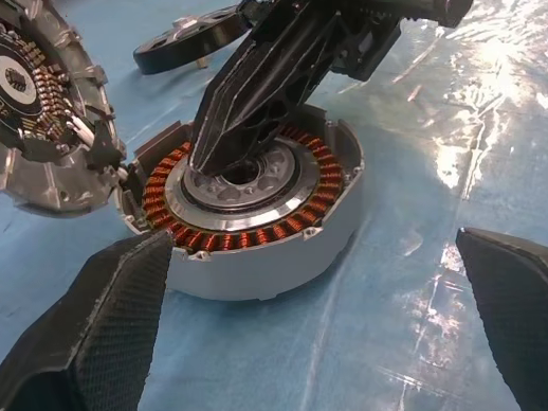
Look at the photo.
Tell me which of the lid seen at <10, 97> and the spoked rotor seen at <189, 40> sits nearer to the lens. lid
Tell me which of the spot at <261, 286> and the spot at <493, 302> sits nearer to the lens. spot at <493, 302>
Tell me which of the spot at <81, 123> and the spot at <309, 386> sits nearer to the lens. spot at <309, 386>
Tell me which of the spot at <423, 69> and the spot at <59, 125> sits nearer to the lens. spot at <59, 125>
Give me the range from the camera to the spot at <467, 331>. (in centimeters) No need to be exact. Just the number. 12
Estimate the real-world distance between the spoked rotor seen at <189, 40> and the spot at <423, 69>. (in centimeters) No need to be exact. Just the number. 14
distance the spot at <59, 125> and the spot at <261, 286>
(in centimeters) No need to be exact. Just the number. 8
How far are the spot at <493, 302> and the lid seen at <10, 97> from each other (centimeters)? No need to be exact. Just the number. 13
